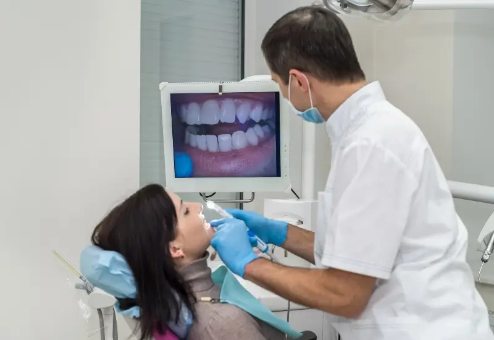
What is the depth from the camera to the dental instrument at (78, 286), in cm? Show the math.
Opposite edges: (52, 250), (92, 292)
Actual size across the view ~ 19.9 cm
Size in pixels = sqrt((92 - 52)**2 + (292 - 250)**2) = 58 px
Focal length ~ 490 px
Depth = focal length * actual size / size in pixels = 490 * 19.9 / 58 = 168.1 cm
